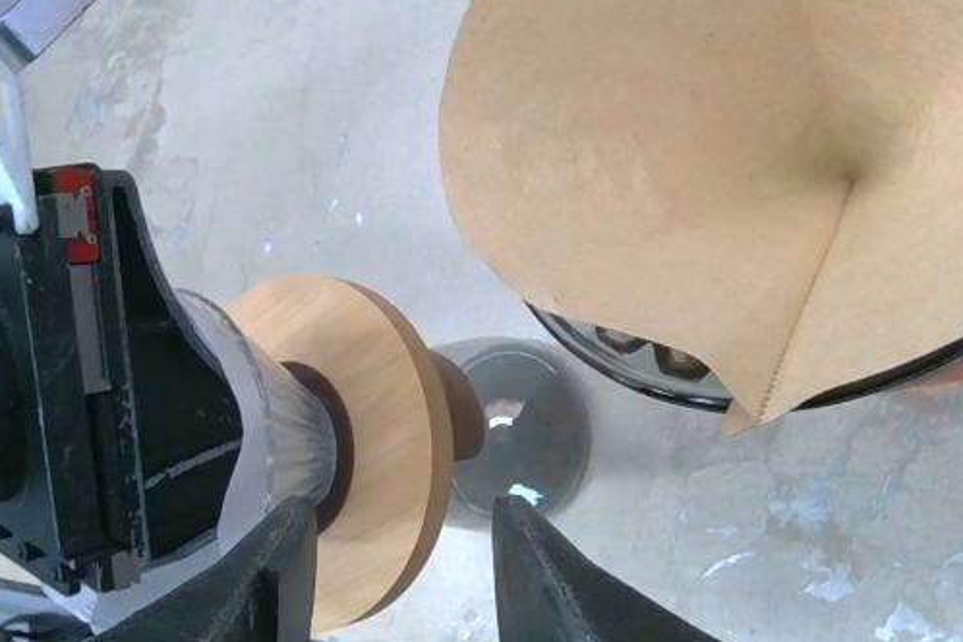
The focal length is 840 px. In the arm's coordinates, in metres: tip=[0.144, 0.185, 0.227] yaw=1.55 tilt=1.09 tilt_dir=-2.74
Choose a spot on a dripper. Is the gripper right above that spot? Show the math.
Dripper: at (370, 434)
Going straight down, the gripper lands at: (762, 487)
Gap right in the image ≈ -0.076 m
Gap up in the image ≈ 0.018 m
Image right, in the arm's axes = (cos(yaw), sin(yaw)) = (cos(1.55), sin(1.55)) = (0.021, 1.000)
Image up, in the arm's axes = (-sin(yaw), cos(yaw)) = (-1.000, 0.021)
Move = gap right * image right + gap up * image up = -0.076 * (0.021, 1.000) + 0.018 * (-1.000, 0.021) = (-0.020, -0.076) m
Target = tip + move = (0.144, 0.185) + (-0.020, -0.076) = (0.124, 0.109) m
Length of the move = sqrt((-0.020)^2 + (-0.076)^2) = 0.079 m
Lined up (within 0.02 m)? 0.079 >= 0.02, so no
